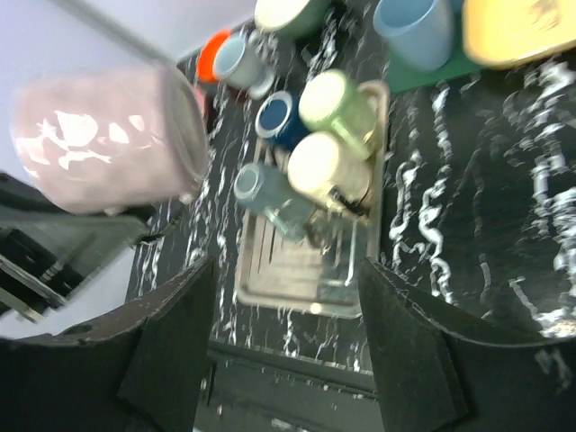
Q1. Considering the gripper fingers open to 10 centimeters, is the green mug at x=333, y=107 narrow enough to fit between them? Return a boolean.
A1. true

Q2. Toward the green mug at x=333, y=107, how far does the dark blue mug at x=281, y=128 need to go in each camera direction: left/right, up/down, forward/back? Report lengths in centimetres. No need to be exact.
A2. right by 7 centimeters / up by 1 centimeter / back by 6 centimeters

